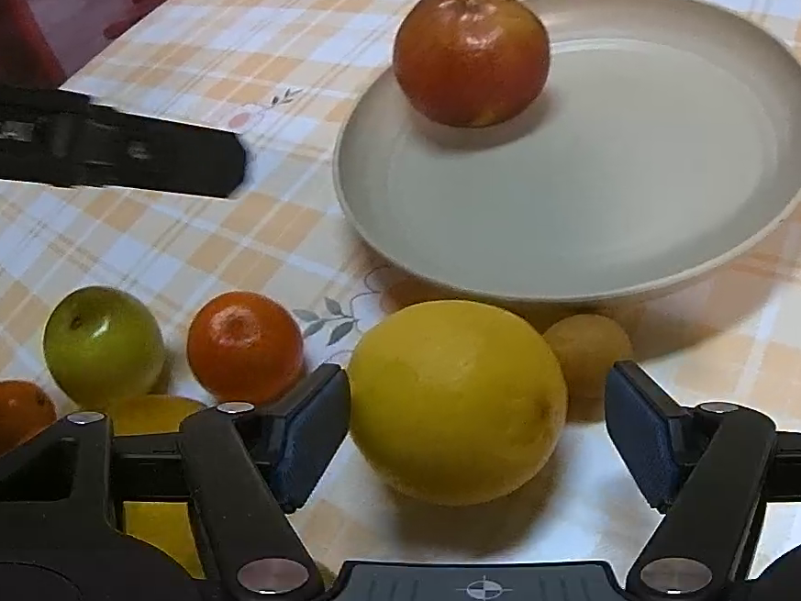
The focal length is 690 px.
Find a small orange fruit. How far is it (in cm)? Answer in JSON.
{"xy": [244, 345], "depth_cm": 20.9}
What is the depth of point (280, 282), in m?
0.27
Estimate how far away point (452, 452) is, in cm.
13.2
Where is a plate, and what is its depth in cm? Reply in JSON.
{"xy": [668, 142], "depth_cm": 27.1}
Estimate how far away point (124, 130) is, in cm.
14.6
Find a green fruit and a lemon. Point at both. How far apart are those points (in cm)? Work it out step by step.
Green fruit: pixel (102, 337), depth ~ 21.4 cm
Lemon: pixel (459, 399), depth ~ 13.3 cm
Difference in the image plane ~ 12.8 cm
Depth difference = 21.4 - 13.3 = 8.1 cm
Straight-line distance = sqrt(difference in the image plane**2 + depth difference**2) = sqrt(12.8**2 + 8.1**2) = 15.1 cm
